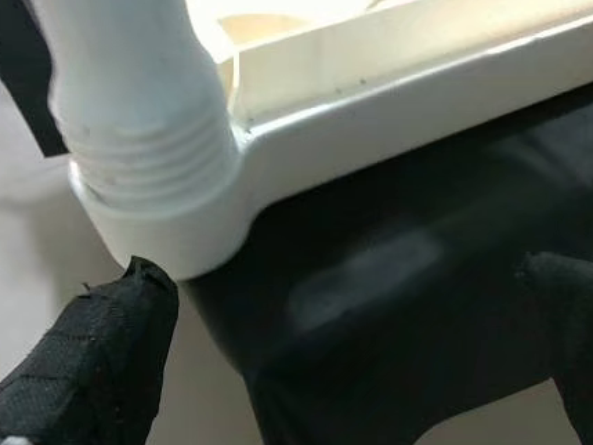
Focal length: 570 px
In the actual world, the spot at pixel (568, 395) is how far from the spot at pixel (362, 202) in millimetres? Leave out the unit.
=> 143
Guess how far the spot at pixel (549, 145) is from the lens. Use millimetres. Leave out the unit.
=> 247
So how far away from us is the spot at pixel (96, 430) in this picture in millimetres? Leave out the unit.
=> 71
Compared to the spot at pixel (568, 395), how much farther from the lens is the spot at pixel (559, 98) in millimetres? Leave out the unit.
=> 179
